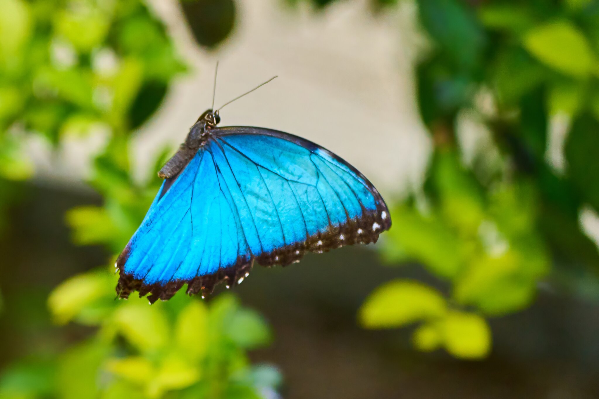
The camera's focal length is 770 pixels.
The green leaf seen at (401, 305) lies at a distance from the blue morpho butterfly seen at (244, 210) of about 132 millimetres.
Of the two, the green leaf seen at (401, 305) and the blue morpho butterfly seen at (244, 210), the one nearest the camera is the blue morpho butterfly.
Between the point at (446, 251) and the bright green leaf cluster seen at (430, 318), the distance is 32 millimetres.
